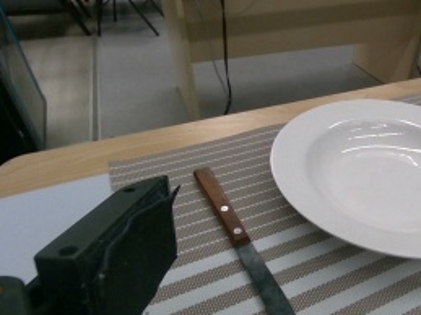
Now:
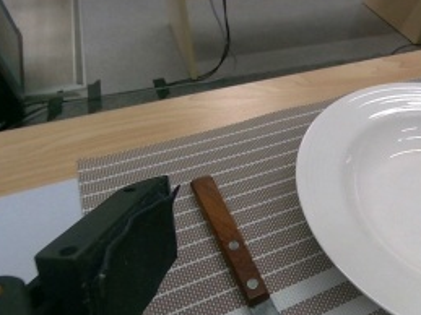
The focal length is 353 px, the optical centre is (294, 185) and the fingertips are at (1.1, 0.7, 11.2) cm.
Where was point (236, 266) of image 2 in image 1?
[226, 221]
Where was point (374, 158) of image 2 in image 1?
[331, 152]
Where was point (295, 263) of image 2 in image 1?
[272, 222]
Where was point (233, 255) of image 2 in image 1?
[224, 215]
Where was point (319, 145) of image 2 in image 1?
[288, 144]
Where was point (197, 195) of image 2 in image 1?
[198, 180]
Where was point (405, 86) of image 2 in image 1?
[354, 102]
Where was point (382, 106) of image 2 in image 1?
[335, 115]
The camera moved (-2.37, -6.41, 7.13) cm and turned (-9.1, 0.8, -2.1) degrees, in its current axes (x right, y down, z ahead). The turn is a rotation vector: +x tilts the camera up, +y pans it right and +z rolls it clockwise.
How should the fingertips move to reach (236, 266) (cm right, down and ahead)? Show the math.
Same point in image 1: (226, 221)
Lens distortion: small
Without the rotation = (226, 221) rotated by (9.1, -0.8, 2.1) degrees = (221, 162)
Disparity in y = 162 - 266 = -104 px
Pixels from centre = 162 - 185 = -23 px
Depth = (focal length · move down - pixels from centre · move ahead) / disparity = (353 · (-6.41) - (-23) · 7.13) / (-104) = (-2262.73 - (-163.99)) / (-104) = -2098.74 / (-104) = 20.2 cm
Right of the camera = (x - centre x) · depth / focal length = (236 - 294) · 20.2 / 353 = -3.3 cm
Down from the camera = (y - centre y) · depth / focal length = (266 - 185) · 20.2 / 353 = 4.6 cm
From the fingertips = (right, down, depth) - fingertips = (-3.3, 4.6, 20.2) - (1.1, 0.7, 11.2) = (-4.4, 3.9, 9.0) cm
Would the fingertips close on that exact spot? no
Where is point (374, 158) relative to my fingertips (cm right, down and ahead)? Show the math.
Same point in image 1: (331, 152)
Lens distortion: small
Without the rotation = (331, 152) rotated by (9.1, -0.8, 2.1) degrees = (329, 96)
Disparity in y = 96 - 158 = -62 px
Pixels from centre = 96 - 185 = -89 px
Depth = (focal length · move down - pixels from centre · move ahead) / disparity = (353 · (-6.41) - (-89) · 7.13) / (-62) = (-2262.73 - (-634.57)) / (-62) = -1628.16 / (-62) = 26.3 cm
Right of the camera = (x - centre x) · depth / focal length = (374 - 294) · 26.3 / 353 = 6.0 cm
Down from the camera = (y - centre y) · depth / focal length = (158 - 185) · 26.3 / 353 = -2.0 cm
From the fingertips = (right, down, depth) - fingertips = (6.0, -2.0, 26.3) - (1.1, 0.7, 11.2) = (4.9, -2.7, 15.1) cm
Would the fingertips close on that exact spot? no
